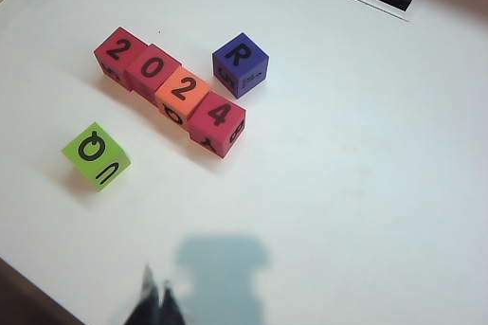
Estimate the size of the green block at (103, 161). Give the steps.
Real size: about 6.4 cm
Edge pixels: (79, 136), (116, 176)
Apparent size = sqrt((116 - 79)^2 + (176 - 136)^2) = 54 px
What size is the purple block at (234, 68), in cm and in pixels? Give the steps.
Real size: about 6.7 cm
Edge pixels: (219, 80), (260, 50)
Apparent size = sqrt((260 - 219)^2 + (80 - 50)^2) = 51 px
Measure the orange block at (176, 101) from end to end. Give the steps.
Real size: about 6.3 cm
Edge pixels: (167, 117), (194, 75)
Apparent size = sqrt((194 - 167)^2 + (117 - 75)^2) = 50 px
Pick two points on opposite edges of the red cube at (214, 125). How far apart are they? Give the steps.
Real size: about 6.3 cm
Edge pixels: (203, 145), (230, 101)
Apparent size = sqrt((230 - 203)^2 + (145 - 101)^2) = 52 px
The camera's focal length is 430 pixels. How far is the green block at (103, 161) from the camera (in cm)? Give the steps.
Depth = focal length * real size / apparent size = 430 * 6.4 / 54 = 51.0 cm
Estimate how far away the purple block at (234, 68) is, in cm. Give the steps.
Depth = focal length * real size / apparent size = 430 * 6.7 / 51 = 56.5 cm
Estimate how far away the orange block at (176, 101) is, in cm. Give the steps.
Depth = focal length * real size / apparent size = 430 * 6.3 / 50 = 54.2 cm
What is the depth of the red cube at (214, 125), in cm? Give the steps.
Depth = focal length * real size / apparent size = 430 * 6.3 / 52 = 52.1 cm
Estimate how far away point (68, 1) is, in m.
0.65
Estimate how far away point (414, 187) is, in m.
0.51
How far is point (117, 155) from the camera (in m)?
0.50
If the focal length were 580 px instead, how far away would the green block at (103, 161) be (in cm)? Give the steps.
Depth = focal length * real size / apparent size = 580 * 6.4 / 54 = 68.7 cm
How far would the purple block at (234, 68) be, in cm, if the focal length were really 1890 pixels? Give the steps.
Depth = focal length * real size / apparent size = 1890 * 6.7 / 51 = 248.3 cm
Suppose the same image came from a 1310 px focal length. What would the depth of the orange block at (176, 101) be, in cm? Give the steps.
Depth = focal length * real size / apparent size = 1310 * 6.3 / 50 = 165.1 cm
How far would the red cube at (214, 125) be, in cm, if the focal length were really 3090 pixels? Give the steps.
Depth = focal length * real size / apparent size = 3090 * 6.3 / 52 = 374.4 cm
